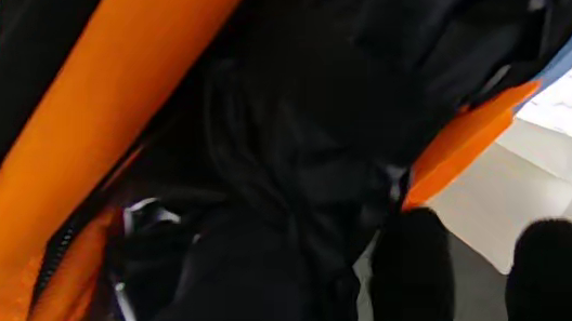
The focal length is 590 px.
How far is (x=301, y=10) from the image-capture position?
0.290 feet

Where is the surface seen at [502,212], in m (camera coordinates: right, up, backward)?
(0.287, -0.066, -0.752)

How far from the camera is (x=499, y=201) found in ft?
2.509

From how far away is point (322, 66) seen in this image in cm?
8.8

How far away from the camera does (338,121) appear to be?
8.8 cm

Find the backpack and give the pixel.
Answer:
[69,52]

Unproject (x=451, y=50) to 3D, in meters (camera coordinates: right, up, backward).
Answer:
(0.023, 0.016, -0.083)

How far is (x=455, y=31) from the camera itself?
0.082 m

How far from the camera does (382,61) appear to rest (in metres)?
0.085

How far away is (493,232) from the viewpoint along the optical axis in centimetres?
74.0

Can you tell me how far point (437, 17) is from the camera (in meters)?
0.082
